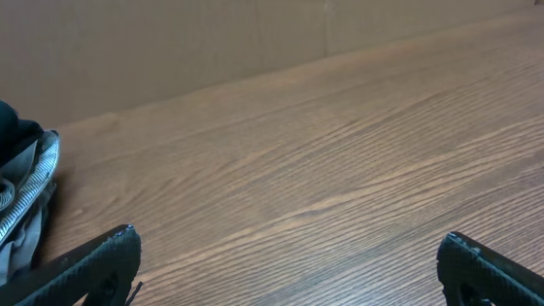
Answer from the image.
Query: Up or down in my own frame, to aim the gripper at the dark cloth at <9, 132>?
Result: In gripper coordinates, the vertical direction toward the dark cloth at <9, 132> is down.
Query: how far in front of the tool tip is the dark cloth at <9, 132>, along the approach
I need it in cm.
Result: About 16 cm, forward only.
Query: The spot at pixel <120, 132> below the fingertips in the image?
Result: No.
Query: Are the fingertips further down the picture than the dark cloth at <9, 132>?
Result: Yes.
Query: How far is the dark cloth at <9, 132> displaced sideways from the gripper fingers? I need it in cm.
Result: Roughly 24 cm left for the dark cloth at <9, 132>.
